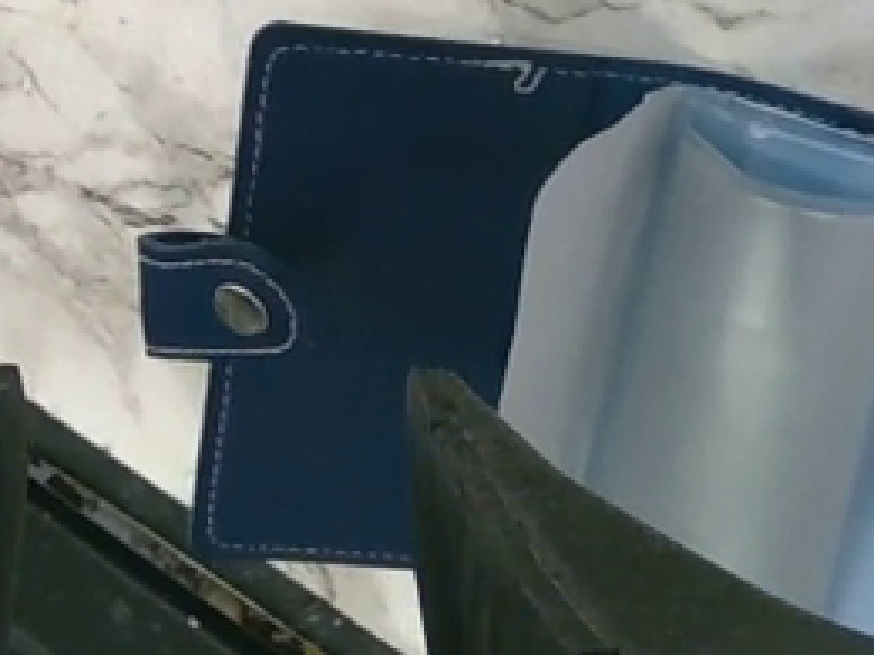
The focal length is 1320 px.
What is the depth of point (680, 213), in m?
0.212
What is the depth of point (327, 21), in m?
0.268
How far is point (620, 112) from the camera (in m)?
0.219
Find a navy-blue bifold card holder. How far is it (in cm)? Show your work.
Location: (398, 159)
Endpoints: (686, 502), (707, 72)
Span in the image = sqrt((707 - 686)^2 + (502 - 72)^2) = 431 px
True span: about 7.2 cm
Depth = focal length * true span / span in the image = 1320 * 7.2 / 431 = 22.1 cm
